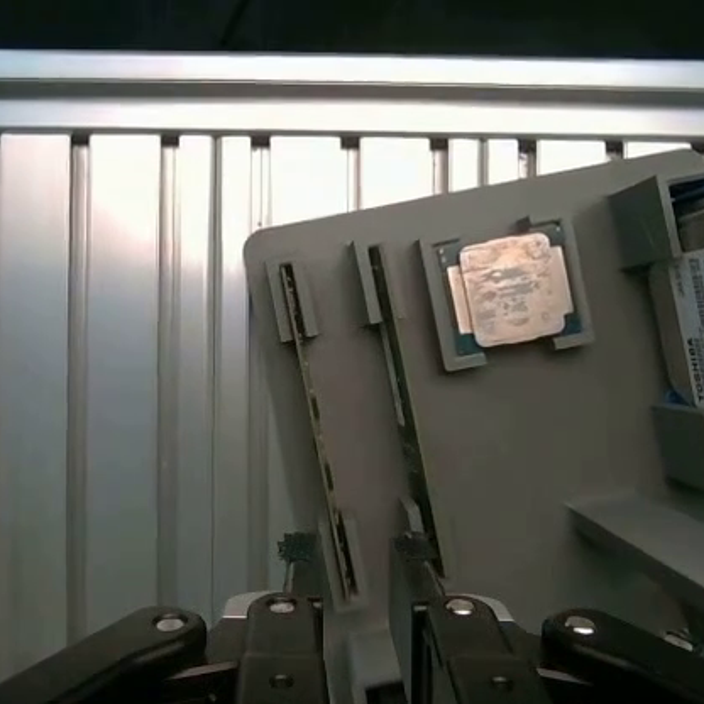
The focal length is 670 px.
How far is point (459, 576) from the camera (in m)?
0.284
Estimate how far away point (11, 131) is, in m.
0.294
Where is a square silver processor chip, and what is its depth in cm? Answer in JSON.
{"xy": [515, 275], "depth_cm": 27.5}
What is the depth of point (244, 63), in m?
0.295
